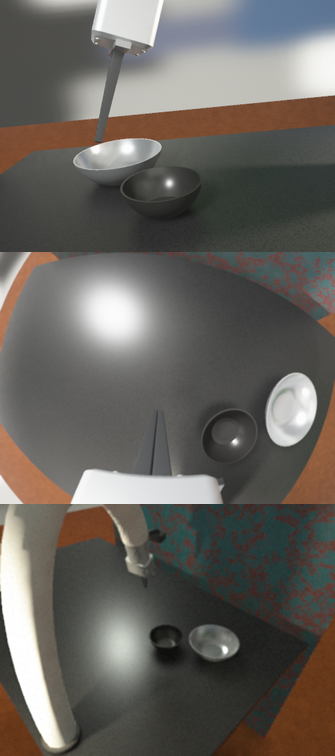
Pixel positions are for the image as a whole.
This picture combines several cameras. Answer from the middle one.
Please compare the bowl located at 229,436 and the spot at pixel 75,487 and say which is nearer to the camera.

the bowl located at 229,436

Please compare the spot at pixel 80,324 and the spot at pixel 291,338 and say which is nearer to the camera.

the spot at pixel 291,338

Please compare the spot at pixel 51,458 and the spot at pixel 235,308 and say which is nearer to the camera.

the spot at pixel 235,308

